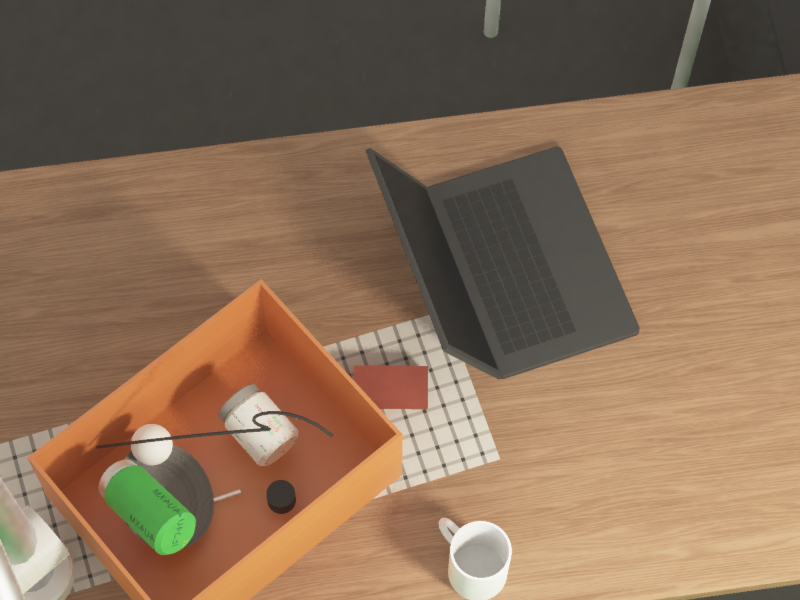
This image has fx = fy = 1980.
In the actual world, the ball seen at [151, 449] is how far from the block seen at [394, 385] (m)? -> 0.36 m.
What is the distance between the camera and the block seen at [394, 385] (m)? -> 2.82 m.
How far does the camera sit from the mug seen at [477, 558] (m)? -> 2.75 m.
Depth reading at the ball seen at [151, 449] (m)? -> 2.68 m.
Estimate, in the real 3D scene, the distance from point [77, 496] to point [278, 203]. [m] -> 0.54 m.
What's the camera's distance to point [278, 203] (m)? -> 2.97 m.
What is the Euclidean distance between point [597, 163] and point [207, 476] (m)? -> 0.76 m.
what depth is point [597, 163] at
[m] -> 3.00 m.
